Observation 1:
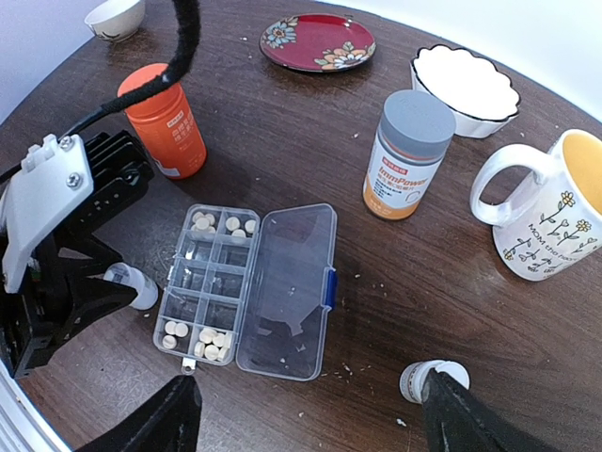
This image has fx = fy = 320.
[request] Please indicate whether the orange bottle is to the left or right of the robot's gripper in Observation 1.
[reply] left
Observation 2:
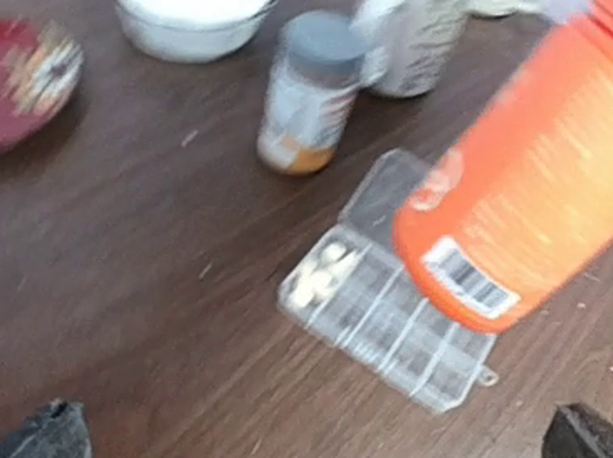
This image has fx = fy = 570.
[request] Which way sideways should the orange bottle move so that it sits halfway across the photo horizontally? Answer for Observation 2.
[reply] left
